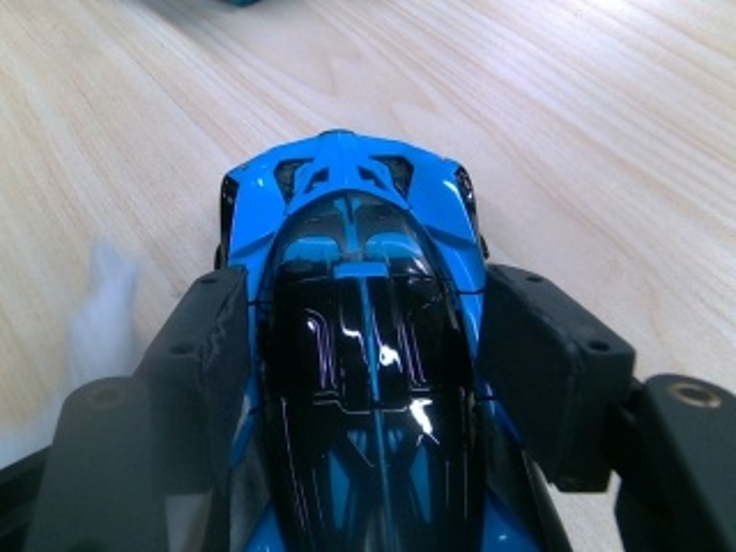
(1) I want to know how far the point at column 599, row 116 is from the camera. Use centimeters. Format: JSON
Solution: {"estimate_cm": 18.4}
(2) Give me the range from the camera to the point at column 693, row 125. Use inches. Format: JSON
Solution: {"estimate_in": 7.3}
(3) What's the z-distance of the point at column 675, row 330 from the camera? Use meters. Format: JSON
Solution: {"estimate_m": 0.142}
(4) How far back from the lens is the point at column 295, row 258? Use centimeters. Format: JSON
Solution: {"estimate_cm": 10.0}
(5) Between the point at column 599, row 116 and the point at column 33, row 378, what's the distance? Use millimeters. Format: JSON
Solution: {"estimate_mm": 198}
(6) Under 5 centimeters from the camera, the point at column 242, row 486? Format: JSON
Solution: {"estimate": false}
